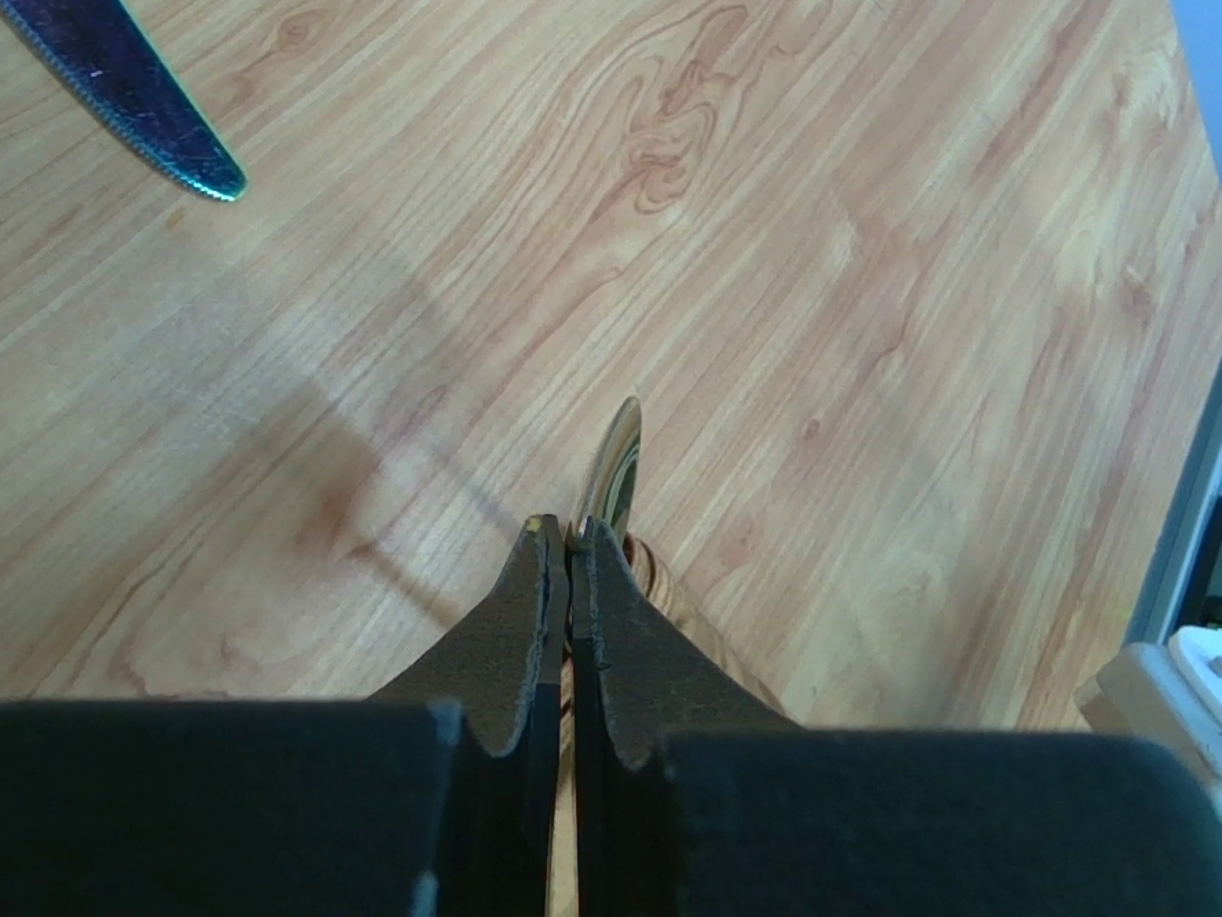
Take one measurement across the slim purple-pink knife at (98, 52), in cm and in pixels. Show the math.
Actual span ~ 1.8 cm
Opposite edges: (62, 82), (135, 22)
Span in pixels = sqrt((135 - 62)**2 + (82 - 22)**2) = 94 px
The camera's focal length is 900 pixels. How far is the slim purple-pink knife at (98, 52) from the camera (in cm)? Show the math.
Distance from the camera = focal length * actual span / span in pixels = 900 * 1.8 / 94 = 17.2 cm
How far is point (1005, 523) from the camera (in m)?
0.38
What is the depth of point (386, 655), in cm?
19.8
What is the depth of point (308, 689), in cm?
18.7
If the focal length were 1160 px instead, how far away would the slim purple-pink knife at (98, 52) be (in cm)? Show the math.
Distance from the camera = focal length * actual span / span in pixels = 1160 * 1.8 / 94 = 22.2 cm
